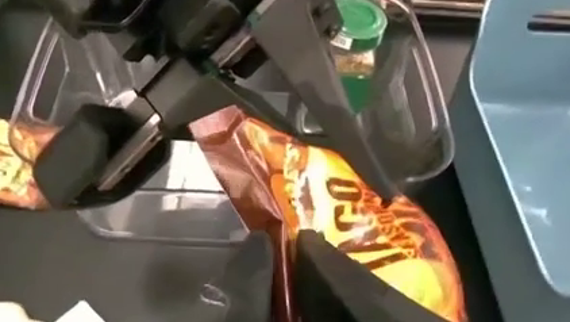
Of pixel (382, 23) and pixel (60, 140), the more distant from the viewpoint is pixel (382, 23).
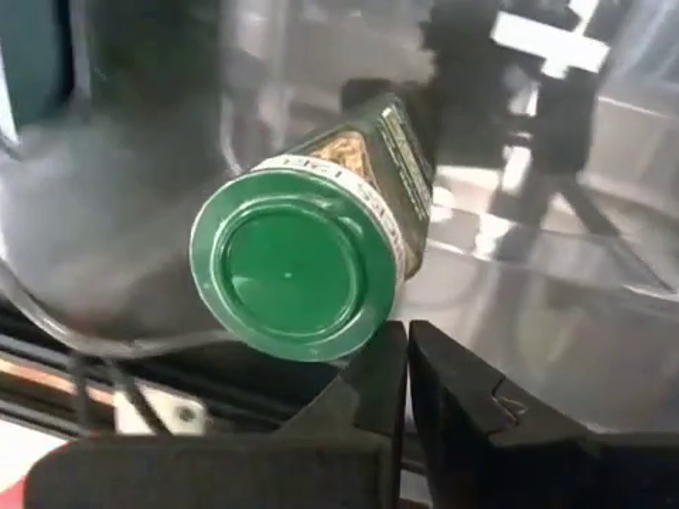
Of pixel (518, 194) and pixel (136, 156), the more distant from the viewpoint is pixel (136, 156).
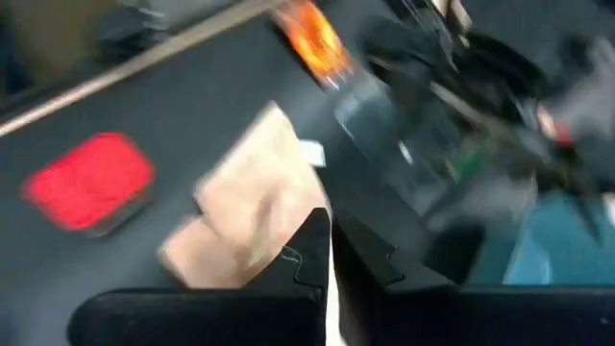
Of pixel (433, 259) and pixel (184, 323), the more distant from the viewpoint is pixel (433, 259).
